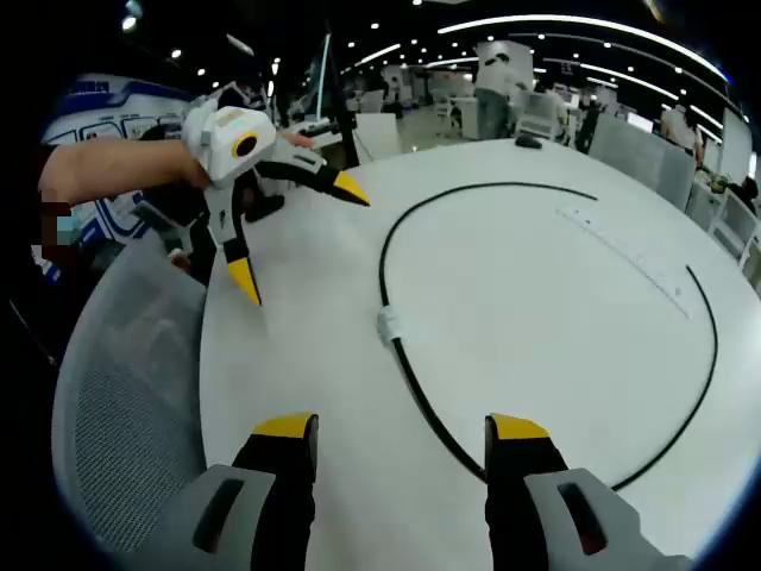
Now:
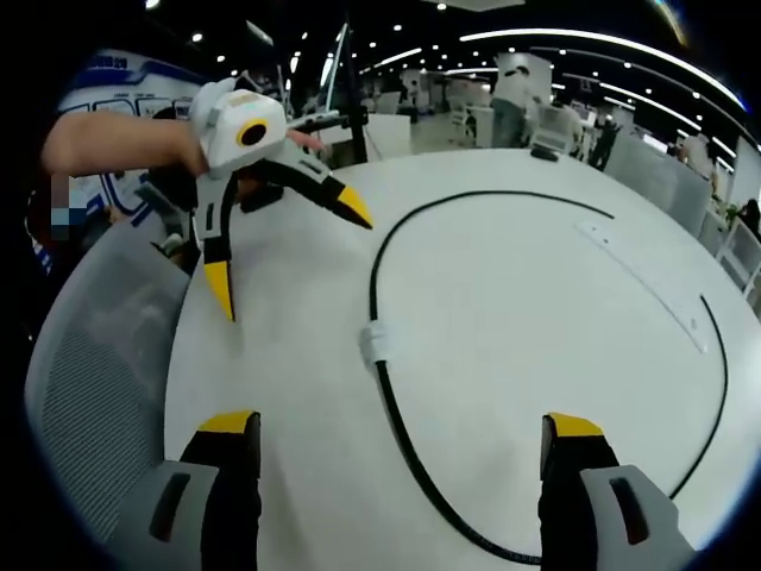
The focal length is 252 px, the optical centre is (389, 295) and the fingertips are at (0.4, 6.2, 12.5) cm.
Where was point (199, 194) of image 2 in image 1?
[208, 204]
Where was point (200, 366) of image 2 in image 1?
[230, 360]
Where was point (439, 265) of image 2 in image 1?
[438, 258]
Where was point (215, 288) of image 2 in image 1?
[241, 282]
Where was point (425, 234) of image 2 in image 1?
[423, 231]
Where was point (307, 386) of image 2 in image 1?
[333, 367]
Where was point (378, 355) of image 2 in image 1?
[394, 333]
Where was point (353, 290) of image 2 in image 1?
[364, 283]
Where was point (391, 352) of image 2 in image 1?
[403, 331]
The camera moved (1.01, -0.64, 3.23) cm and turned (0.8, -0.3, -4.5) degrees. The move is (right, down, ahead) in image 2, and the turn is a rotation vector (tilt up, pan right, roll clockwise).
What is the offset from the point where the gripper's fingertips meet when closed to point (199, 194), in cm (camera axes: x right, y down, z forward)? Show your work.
Match in image 1: (208, 204)
Lens distortion: too large to triangulate
Estimated depth ≈ 16.0 cm
Right of the camera ≈ -16.6 cm
Down from the camera ≈ -8.8 cm
Offset = (right, down, depth) - fingertips = (-16.6, -8.8, 16.0) - (0.4, 6.2, 12.5) = (-17.0, -15.0, 3.5) cm
Between the fingers? no
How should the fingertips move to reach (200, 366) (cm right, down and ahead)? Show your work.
Match in image 1: (230, 360)
Lens distortion: too large to triangulate
Estimated depth ≈ 18.7 cm
Right of the camera ≈ -18.4 cm
Down from the camera ≈ 6.9 cm
Offset = (right, down, depth) - fingertips = (-18.4, 6.9, 18.7) - (0.4, 6.2, 12.5) = (-18.8, 0.7, 6.2) cm
Between the fingers? no
